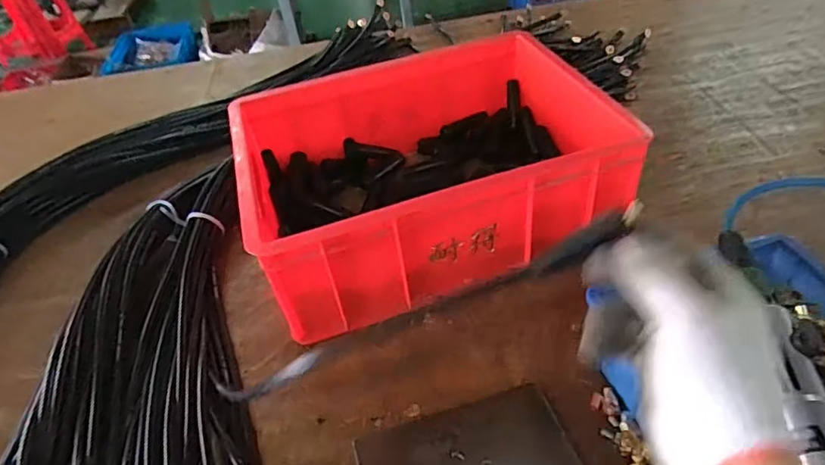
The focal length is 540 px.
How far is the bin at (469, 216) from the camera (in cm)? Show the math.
Edges: (244, 250), (641, 120)
Real size: about 50.5 cm
Size in the image = sqrt((641 - 244)^2 + (250 - 120)^2) = 418 px
Distance from the camera = focal length * real size / size in the image = 540 * 50.5 / 418 = 65.2 cm
